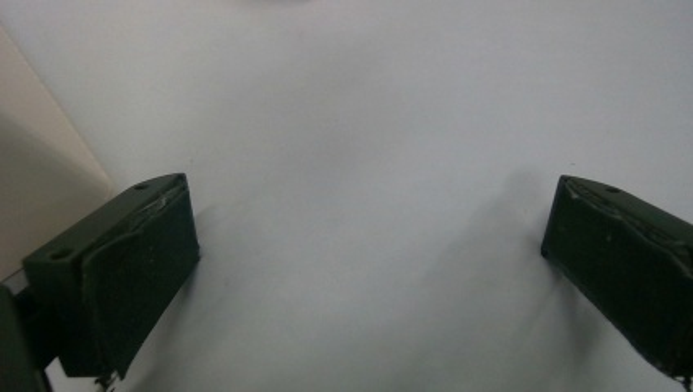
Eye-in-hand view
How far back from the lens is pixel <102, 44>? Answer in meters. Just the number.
0.120
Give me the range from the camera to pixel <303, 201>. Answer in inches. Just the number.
3.9
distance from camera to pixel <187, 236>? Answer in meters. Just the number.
0.078
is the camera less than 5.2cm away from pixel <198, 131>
No.
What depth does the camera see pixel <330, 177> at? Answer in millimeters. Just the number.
102
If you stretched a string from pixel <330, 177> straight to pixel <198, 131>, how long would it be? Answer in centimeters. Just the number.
4.3
